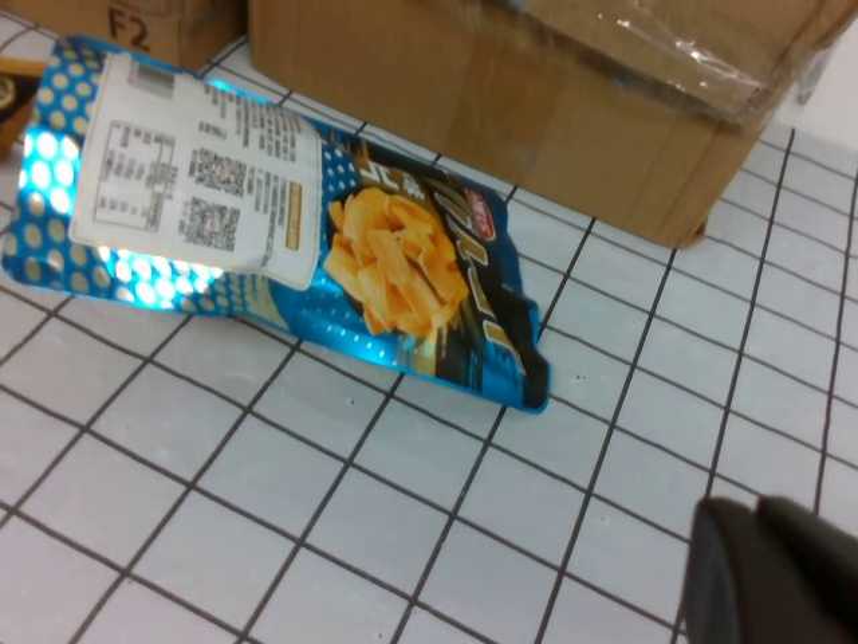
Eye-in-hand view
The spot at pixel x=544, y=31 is 3.9 inches above the tabletop.
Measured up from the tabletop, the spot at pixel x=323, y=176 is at 2.6 inches.
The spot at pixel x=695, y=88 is 4.1 inches above the tabletop.
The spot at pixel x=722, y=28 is 5.2 inches above the tabletop.
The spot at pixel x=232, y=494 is 0.0 inches above the tabletop.
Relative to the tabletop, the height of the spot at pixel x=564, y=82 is 3.1 inches.
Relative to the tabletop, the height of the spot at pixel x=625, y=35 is 4.5 inches.
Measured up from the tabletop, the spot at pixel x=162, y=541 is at 0.0 inches.
